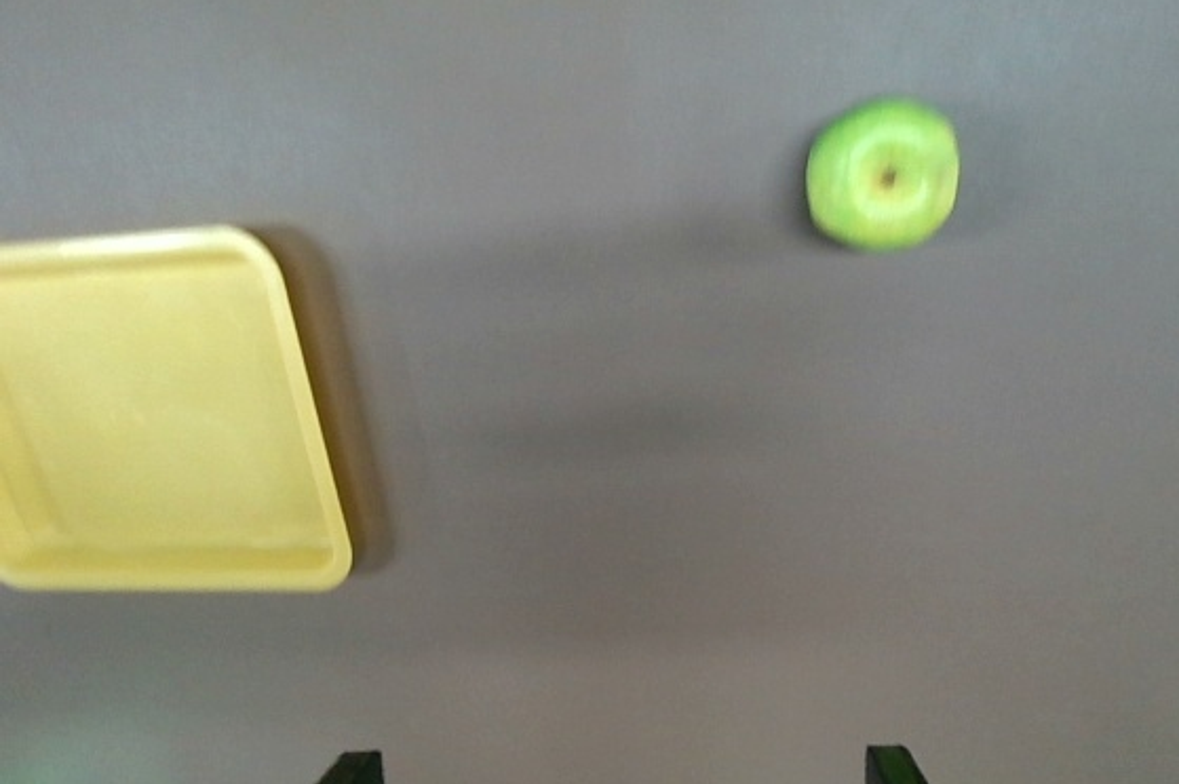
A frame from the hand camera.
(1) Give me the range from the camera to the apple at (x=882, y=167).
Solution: 41.2cm
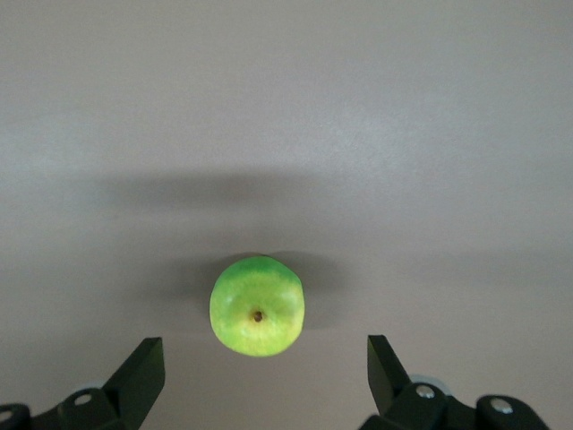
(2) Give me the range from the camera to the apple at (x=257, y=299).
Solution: 26.6cm
